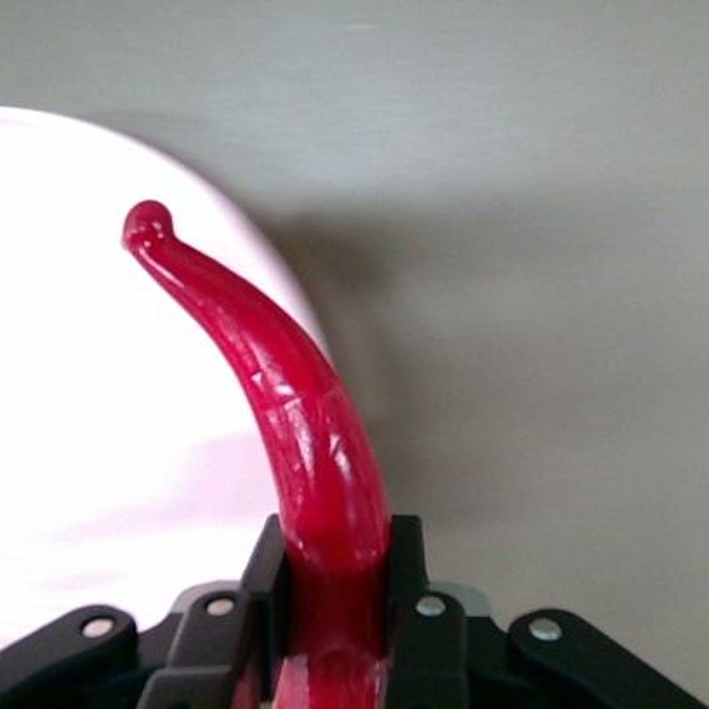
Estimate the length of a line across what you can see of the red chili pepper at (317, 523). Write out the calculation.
Real size ≈ 9.0 cm
Edges: (212, 258), (378, 674)
Size in pixels = √((378 − 212)² + (674 − 258)²) = 448 px
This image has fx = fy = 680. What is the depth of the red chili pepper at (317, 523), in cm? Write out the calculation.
Distance from the camera = focal length × real size ÷ size in pixels = 680 × 9.0 ÷ 448 = 13.7 cm
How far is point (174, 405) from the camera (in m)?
0.225
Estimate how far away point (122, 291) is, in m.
0.219
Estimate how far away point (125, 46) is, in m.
0.215
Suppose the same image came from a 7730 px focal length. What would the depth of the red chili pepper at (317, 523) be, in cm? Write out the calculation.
Distance from the camera = focal length × real size ÷ size in pixels = 7730 × 9.0 ÷ 448 = 155.3 cm
